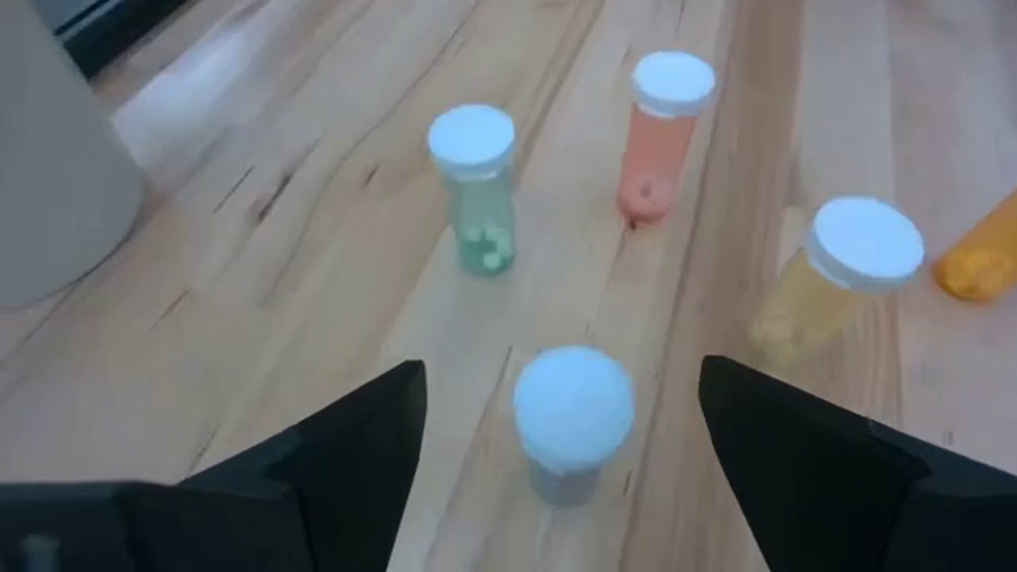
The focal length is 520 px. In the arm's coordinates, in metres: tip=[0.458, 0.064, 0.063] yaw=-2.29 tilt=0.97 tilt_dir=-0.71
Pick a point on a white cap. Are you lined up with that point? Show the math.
White cap: at (574, 386)
Going straight down, the gripper lands at: (560, 385)
Error right in the picture ≈ 0.004 m
Error up in the picture ≈ 0.000 m
Picture right, in the arm's axes = (cos(yaw), sin(yaw)) = (cos(-2.29), sin(-2.29)) = (-0.659, -0.752)
Picture up, in the arm's axes = (-sin(yaw), cos(yaw)) = (0.752, -0.659)
Move = error right · picture right + error up · picture up = 0.004 · (-0.659, -0.752) + 0.000 · (0.752, -0.659) = (-0.003, -0.003) m
New position = tip + move = (0.458, 0.064) + (-0.003, -0.003) = (0.455, 0.061) m
Length of the move = √((-0.003)² + (-0.003)²) = 0.004 m
Lined up (within 0.02 m)? 0.004 < 0.02, so yes
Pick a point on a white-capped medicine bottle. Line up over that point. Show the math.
White-capped medicine bottle: at (471, 135)
Going straight down, the gripper lands at: (560, 385)
Error right in the picture ≈ -0.022 m
Error up in the picture ≈ 0.080 m
Picture right, in the arm's axes = (cos(yaw), sin(yaw)) = (cos(-2.29), sin(-2.29)) = (-0.659, -0.752)
Picture up, in the arm's axes = (-sin(yaw), cos(yaw)) = (0.752, -0.659)
Move = error right · picture right + error up · picture up = -0.022 · (-0.659, -0.752) + 0.080 · (0.752, -0.659) = (0.075, -0.036) m
New position = tip + move = (0.458, 0.064) + (0.075, -0.036) = (0.533, 0.028) m
Length of the move = √(0.075² + (-0.036)²) = 0.083 m
Already lined up (within 0.02 m)? 0.083 ≥ 0.02, so no
